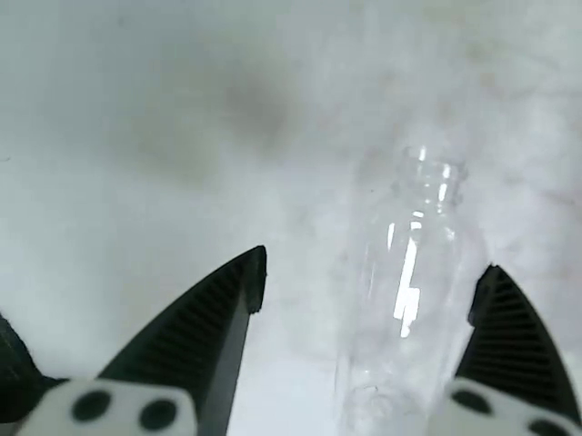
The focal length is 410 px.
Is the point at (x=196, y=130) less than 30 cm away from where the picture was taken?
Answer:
Yes
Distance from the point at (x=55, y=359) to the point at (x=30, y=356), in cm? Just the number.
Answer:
1.2
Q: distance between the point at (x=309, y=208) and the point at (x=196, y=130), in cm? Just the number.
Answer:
4.9
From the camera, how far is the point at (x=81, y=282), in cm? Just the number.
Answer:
16.8
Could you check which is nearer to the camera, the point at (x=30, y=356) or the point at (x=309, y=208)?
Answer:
point at (x=309, y=208)
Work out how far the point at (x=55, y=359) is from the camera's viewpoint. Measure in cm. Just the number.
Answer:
18.8
